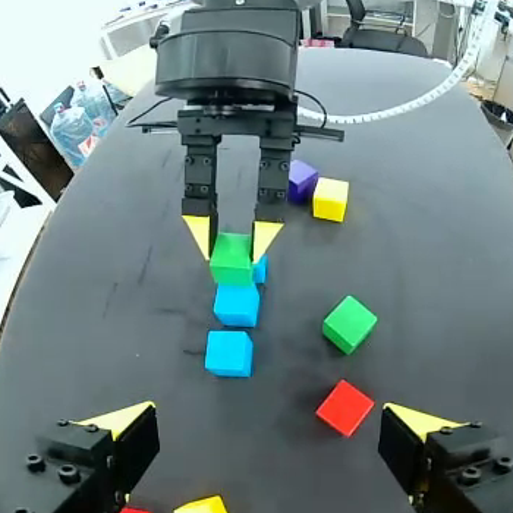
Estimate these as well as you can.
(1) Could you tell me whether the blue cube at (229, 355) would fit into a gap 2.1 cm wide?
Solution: no
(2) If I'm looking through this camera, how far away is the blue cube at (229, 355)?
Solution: 23 cm
